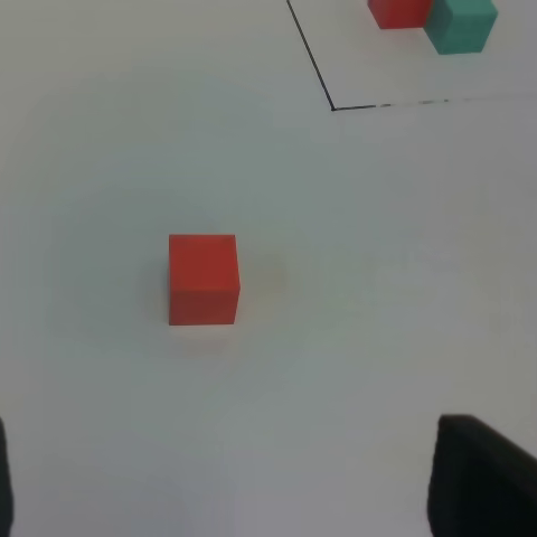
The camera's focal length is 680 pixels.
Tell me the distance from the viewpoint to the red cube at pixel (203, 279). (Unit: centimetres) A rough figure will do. About 36 cm.
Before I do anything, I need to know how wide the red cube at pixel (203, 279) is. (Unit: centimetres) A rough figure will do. About 4 cm.
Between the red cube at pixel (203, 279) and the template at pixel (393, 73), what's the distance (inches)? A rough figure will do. About 10 in.
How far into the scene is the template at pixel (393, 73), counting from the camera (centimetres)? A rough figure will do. About 51 cm.
